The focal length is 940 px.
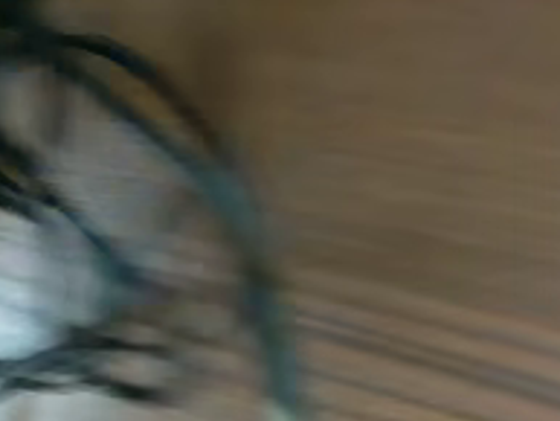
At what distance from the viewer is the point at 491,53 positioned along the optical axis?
0.654ft

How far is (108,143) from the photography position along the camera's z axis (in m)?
0.24

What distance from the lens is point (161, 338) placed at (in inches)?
9.97

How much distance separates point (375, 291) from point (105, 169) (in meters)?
0.08

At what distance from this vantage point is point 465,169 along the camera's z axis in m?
0.21

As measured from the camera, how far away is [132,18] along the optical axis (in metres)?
0.23

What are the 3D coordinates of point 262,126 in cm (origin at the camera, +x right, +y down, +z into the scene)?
(-0.5, -1.9, 22.4)

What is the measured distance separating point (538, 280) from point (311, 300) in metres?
0.05

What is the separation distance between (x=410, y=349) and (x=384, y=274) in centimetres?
1.9

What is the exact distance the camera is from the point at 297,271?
0.23 metres

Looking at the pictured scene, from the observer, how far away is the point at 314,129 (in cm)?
21.9

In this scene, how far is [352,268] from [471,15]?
6.1 centimetres

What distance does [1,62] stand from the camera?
0.826 ft

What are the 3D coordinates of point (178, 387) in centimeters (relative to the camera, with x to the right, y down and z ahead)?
(-2.8, 4.8, 25.5)

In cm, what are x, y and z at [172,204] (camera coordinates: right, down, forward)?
(-2.8, -0.1, 24.1)

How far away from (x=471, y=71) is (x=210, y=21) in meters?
0.06

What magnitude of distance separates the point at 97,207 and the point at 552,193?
0.11 meters

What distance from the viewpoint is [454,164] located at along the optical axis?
208 millimetres
